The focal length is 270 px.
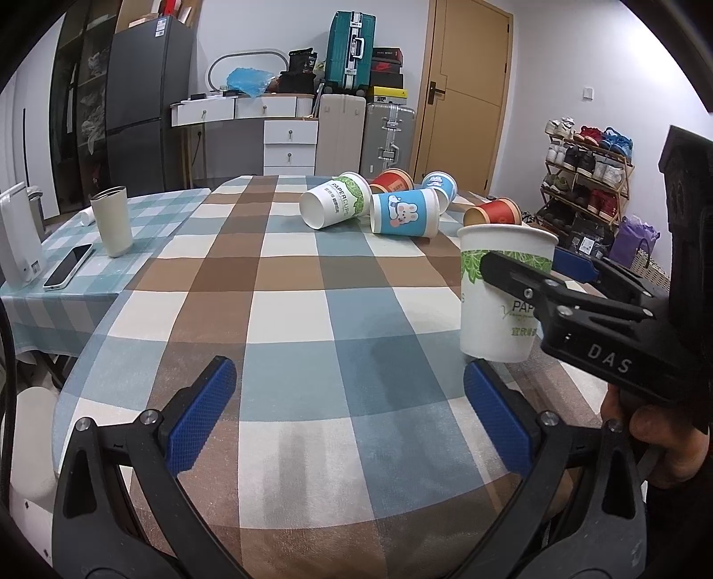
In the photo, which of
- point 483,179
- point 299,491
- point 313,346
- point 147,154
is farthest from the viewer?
point 483,179

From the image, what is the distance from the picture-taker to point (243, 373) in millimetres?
186

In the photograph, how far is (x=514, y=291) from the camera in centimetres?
12.5

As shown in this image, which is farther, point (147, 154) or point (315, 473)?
point (147, 154)

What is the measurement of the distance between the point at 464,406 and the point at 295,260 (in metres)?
0.245

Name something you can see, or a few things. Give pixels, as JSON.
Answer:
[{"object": "beige tumbler", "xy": [112, 222]}, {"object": "shoe rack", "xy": [590, 183]}, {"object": "white appliance", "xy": [16, 241]}, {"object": "phone", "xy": [69, 266]}]

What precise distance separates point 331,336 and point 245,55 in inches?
96.55

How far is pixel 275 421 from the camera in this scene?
6.23 inches

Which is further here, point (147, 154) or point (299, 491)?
point (147, 154)

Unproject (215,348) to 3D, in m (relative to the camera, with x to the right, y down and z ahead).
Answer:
(-0.110, 0.056, 0.201)

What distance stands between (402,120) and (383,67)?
0.473 metres

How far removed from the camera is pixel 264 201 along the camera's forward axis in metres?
0.500

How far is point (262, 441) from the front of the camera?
0.473 feet

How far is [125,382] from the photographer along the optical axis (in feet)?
0.491

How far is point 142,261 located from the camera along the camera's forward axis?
43.7 cm

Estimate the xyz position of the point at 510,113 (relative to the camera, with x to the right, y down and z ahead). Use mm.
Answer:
(1742, -1798, 2173)

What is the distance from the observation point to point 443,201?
51.0cm

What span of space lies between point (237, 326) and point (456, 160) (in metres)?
2.750
